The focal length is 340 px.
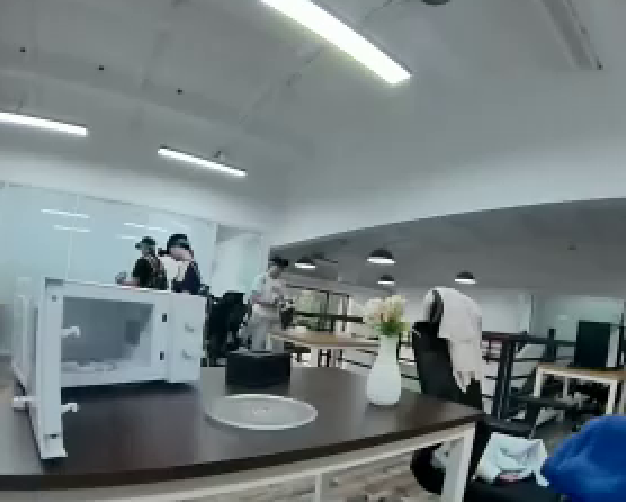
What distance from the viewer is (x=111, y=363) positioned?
2.996 feet

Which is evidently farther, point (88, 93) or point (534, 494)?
point (88, 93)

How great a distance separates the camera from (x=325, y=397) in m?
0.934

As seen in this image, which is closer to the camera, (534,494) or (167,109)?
(534,494)

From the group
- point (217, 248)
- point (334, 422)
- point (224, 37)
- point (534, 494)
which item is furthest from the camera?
point (217, 248)

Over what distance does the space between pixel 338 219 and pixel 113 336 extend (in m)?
4.257

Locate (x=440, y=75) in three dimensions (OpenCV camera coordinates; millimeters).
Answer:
(1273, -1925, 3407)

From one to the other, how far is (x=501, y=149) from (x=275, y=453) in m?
3.497

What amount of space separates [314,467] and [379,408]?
35.0 cm

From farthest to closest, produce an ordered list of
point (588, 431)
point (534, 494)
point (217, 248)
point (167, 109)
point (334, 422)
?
point (217, 248), point (167, 109), point (534, 494), point (334, 422), point (588, 431)

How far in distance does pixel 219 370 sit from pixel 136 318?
37.9 centimetres

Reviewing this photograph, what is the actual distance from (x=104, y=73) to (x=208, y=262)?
3196 mm

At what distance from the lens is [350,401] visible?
90.5 centimetres

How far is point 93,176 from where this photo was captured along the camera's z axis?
4927 mm

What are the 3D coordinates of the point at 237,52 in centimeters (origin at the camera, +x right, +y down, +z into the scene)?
(-89.2, -227.4, 382.2)

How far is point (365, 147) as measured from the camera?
4794mm

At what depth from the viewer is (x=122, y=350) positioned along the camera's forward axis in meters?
0.989

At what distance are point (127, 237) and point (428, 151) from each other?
4.435 m

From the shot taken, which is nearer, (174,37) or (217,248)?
(174,37)

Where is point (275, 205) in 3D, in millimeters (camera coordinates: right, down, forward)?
(-688, -836, 6462)

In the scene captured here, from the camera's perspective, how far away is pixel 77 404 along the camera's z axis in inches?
25.32

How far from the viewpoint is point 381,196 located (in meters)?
4.388

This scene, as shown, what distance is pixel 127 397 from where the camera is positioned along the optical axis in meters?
0.748
